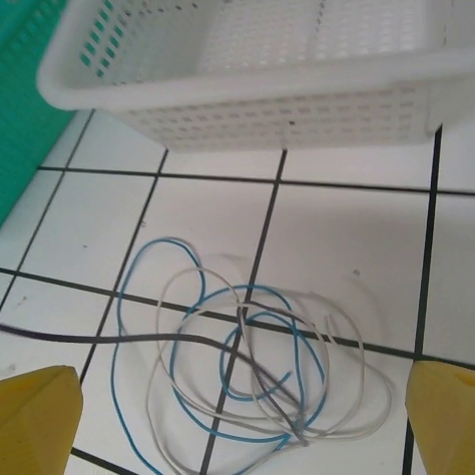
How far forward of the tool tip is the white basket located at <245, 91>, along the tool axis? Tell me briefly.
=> About 0.122 metres along the axis.
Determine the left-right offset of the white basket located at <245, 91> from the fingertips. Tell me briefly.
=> Looks like 0.002 metres to the right.
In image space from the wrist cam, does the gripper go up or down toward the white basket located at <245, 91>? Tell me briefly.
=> Up.
